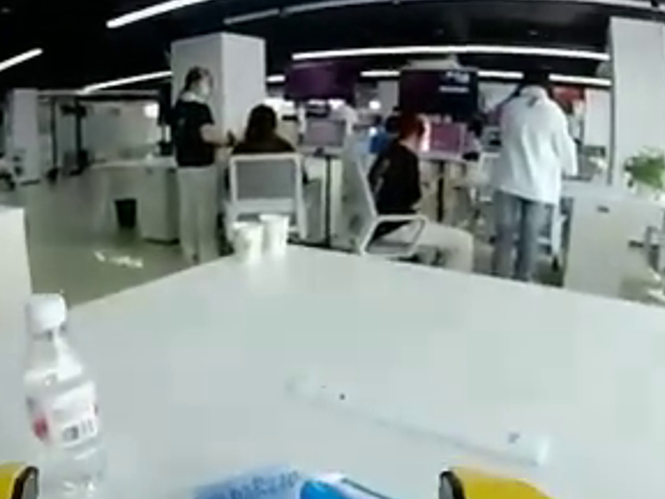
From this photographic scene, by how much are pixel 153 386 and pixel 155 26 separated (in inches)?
230.53

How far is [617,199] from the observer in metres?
2.688

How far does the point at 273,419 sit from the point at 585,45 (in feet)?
20.172

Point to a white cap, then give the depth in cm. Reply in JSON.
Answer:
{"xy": [47, 313], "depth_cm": 30.3}

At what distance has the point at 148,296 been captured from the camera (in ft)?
2.740

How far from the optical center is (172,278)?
3.102ft

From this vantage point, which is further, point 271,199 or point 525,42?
point 525,42

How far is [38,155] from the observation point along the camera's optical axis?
464.3 cm

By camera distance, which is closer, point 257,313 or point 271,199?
point 257,313

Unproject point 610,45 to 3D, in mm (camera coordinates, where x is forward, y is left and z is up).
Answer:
(4469, -3221, 2227)

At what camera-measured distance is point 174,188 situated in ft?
13.782

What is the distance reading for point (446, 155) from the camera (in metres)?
3.265

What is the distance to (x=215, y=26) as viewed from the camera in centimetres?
562.0

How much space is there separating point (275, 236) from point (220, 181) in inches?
100.80

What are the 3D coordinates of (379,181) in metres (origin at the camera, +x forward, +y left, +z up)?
(2.782, -0.278, 0.388)

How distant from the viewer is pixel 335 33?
221.98 inches

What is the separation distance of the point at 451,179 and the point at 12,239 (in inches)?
112.22

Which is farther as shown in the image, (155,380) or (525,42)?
(525,42)
